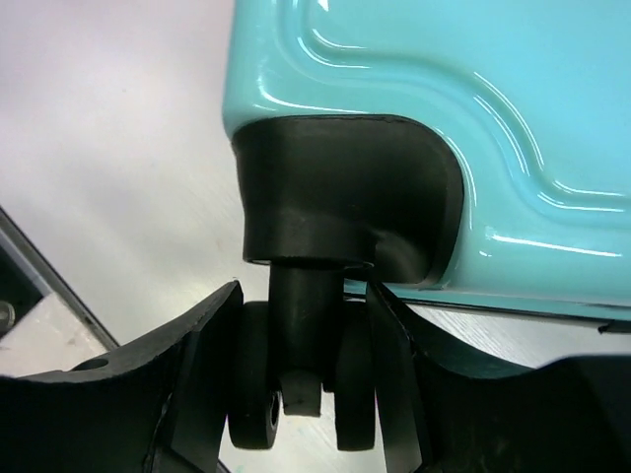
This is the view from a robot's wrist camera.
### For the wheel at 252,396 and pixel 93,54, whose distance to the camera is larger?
pixel 93,54

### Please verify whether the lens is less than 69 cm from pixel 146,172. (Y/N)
Y

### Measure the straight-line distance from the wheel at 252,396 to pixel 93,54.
41.1 cm

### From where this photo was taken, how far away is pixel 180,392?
7.7 cm

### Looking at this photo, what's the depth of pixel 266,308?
13.0 cm

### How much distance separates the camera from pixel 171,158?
36.5 cm

